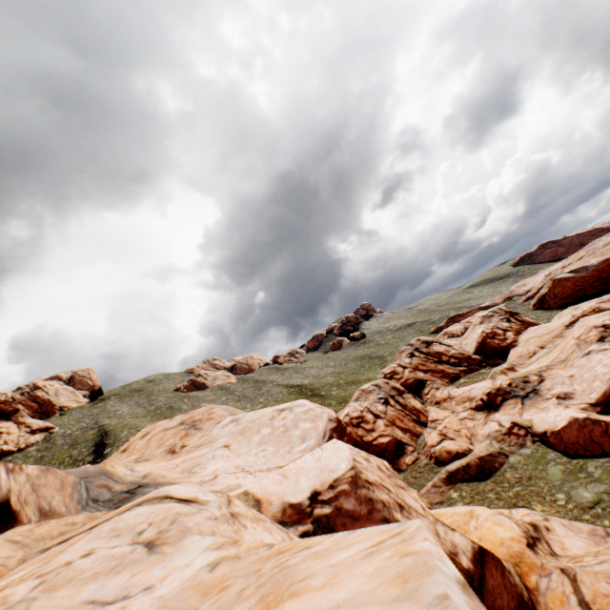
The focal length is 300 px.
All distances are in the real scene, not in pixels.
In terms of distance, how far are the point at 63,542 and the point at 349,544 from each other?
7.91 metres

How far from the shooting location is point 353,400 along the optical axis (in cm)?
4284

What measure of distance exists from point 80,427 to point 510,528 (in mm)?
85207

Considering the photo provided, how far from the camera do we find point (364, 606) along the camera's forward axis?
6.88 ft

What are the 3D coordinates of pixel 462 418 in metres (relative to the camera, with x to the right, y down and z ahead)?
(18.72, 13.51, 36.19)

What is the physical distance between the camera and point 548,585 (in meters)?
13.0

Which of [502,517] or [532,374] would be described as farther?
[532,374]

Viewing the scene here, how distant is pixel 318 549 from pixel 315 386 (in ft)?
218

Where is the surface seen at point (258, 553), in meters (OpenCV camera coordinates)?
(-0.70, 3.78, 4.64)

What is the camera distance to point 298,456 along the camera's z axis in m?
16.2

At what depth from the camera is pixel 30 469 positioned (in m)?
10.5

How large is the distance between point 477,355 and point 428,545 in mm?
54856

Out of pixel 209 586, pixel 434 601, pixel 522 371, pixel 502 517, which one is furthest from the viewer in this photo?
pixel 522 371

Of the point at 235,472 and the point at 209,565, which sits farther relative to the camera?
the point at 235,472

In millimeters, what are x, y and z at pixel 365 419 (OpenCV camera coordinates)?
(7466, 14168, 37625)

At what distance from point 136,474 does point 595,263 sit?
7502 cm

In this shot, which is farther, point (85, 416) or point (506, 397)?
point (85, 416)

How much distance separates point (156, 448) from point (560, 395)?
3745cm

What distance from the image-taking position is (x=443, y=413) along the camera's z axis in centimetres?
3966

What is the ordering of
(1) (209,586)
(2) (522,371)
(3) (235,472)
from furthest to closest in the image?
(2) (522,371), (3) (235,472), (1) (209,586)

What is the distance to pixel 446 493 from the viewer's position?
2742 centimetres

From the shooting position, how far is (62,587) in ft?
16.8

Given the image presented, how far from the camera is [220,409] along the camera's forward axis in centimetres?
2445
